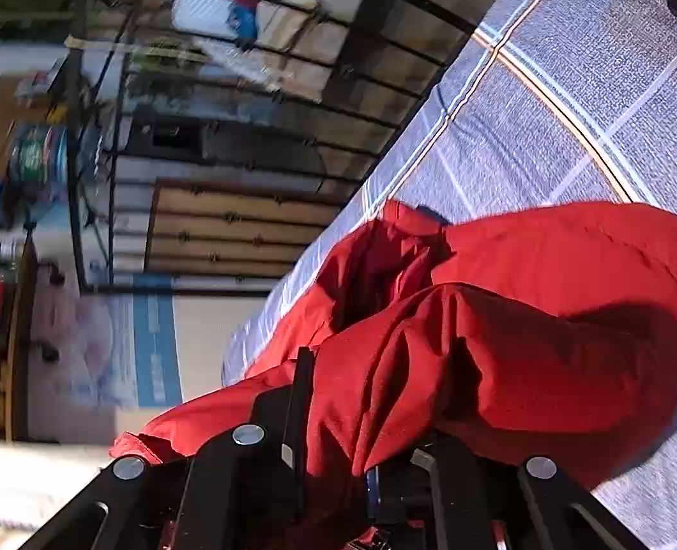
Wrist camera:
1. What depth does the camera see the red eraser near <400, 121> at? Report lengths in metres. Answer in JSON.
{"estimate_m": null}
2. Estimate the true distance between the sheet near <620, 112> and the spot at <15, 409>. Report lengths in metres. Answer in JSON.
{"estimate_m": 1.51}
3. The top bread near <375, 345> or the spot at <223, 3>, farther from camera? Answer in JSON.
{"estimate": null}
